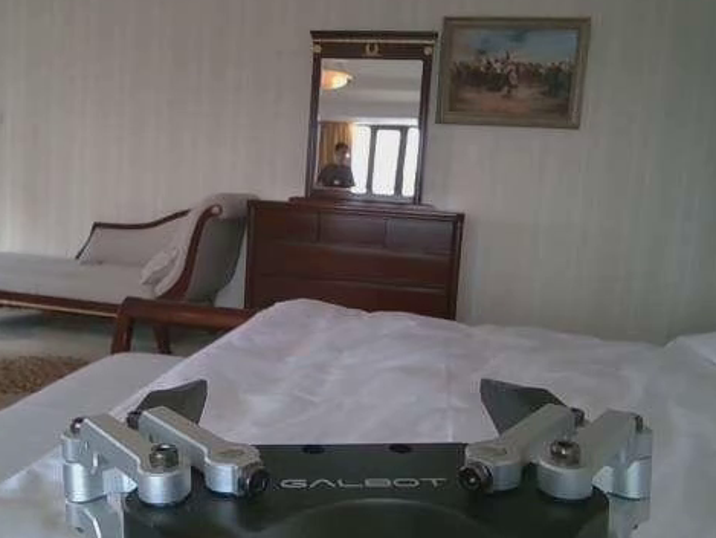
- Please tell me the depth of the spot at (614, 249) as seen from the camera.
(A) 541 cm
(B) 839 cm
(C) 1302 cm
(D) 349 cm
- D
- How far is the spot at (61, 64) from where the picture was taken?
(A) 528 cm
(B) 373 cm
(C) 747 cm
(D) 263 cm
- B
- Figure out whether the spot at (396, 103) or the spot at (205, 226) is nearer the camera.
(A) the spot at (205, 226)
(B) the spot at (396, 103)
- A
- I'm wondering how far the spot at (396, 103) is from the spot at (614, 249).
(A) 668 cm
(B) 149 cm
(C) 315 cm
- B
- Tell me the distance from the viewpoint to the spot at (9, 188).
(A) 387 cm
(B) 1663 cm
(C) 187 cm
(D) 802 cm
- A
